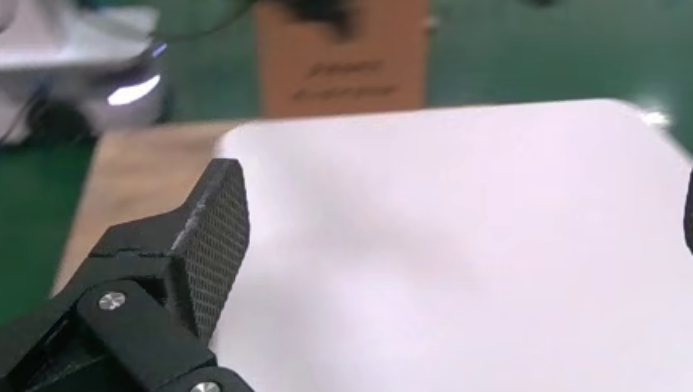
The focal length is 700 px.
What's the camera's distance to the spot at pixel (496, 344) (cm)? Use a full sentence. Seen from the camera, the spot at pixel (496, 344) lies at a depth of 62.5 cm.
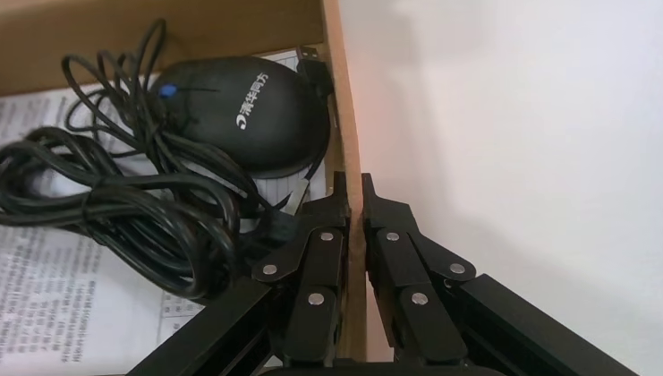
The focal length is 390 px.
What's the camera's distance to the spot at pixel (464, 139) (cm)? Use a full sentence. Seen from the camera, the spot at pixel (464, 139) lies at a depth of 19.6 cm.
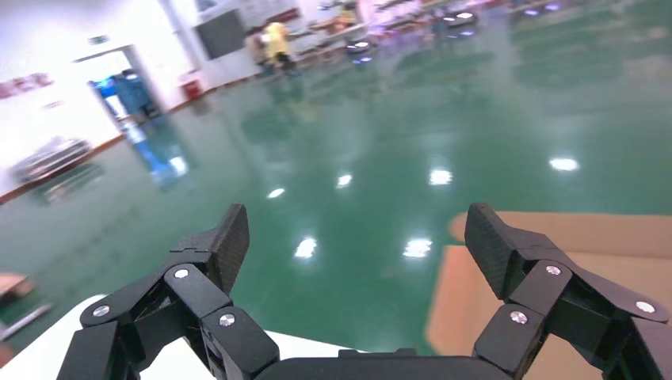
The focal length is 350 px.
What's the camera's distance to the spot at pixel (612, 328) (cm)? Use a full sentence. Seen from the camera, the spot at pixel (612, 328) lies at a depth of 8.8 cm.
